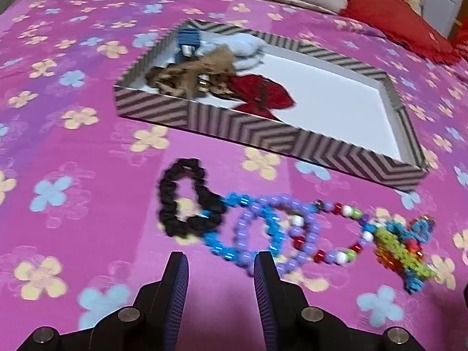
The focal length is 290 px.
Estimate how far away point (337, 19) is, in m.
0.55
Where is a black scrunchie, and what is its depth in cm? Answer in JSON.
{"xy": [197, 225], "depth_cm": 19.7}
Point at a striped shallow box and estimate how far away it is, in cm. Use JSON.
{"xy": [251, 130], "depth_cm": 25.8}
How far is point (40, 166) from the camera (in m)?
0.23
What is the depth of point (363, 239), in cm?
21.7
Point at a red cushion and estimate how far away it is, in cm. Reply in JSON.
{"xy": [384, 10], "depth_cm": 68.7}
